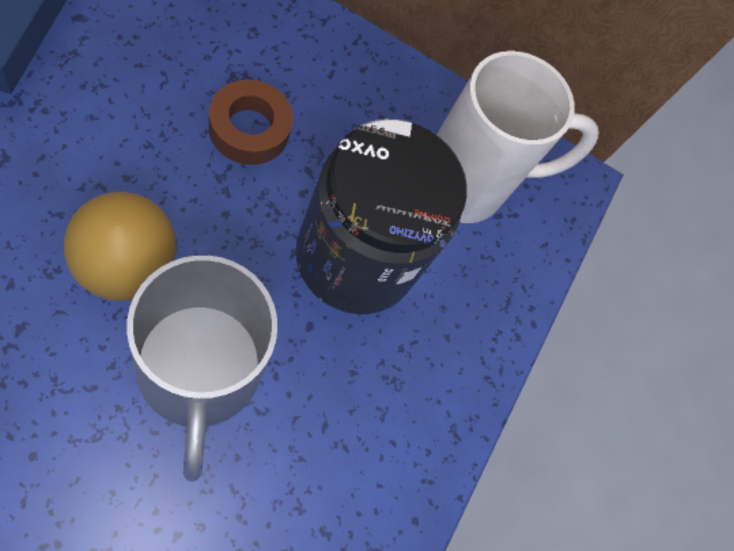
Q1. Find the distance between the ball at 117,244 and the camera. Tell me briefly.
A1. Approximately 16.9 in.

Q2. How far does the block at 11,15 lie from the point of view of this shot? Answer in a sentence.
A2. I'd say 19.8 in.

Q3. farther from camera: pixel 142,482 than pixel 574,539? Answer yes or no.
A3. no

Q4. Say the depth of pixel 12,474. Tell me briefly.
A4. Roughly 17.1 in.

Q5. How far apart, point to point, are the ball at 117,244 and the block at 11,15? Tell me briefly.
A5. roughly 7.9 in

